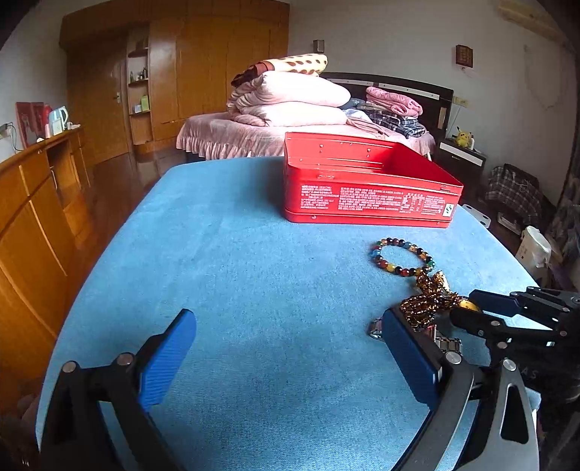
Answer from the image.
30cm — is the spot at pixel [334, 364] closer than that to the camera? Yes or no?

yes

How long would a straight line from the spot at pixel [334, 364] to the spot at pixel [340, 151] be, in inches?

16.1in

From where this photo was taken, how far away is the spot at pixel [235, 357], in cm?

13.7cm

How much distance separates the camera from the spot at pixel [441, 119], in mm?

1834mm

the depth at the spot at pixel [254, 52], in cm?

278.1cm

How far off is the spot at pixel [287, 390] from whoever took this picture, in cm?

12.0cm

